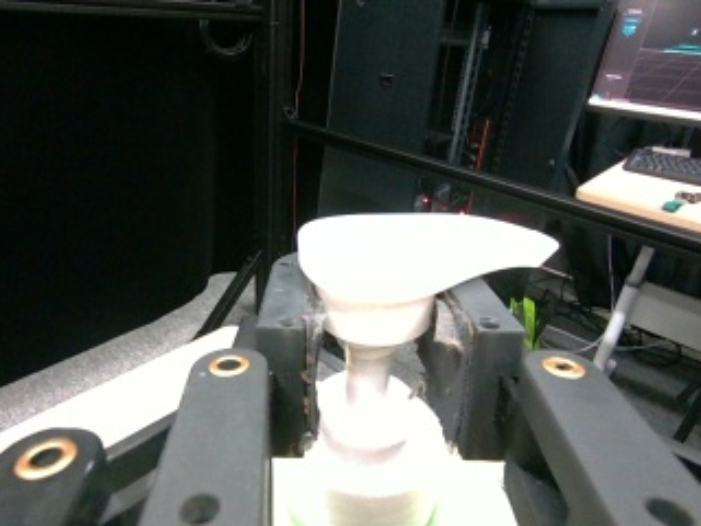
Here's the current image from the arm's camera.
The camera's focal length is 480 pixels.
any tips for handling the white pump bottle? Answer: Keep it upright, don't press the pump down.
distance from camera to the spot at pixel 44,399? Answer: 1.24 metres
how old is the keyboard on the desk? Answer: Can't tell the keyboard's age from a photo.
Under 0.07 metres from the camera, the white collar seen at 369,329? Answer: no
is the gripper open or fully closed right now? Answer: It's partly open, with the jaws on either side of the white pump top.
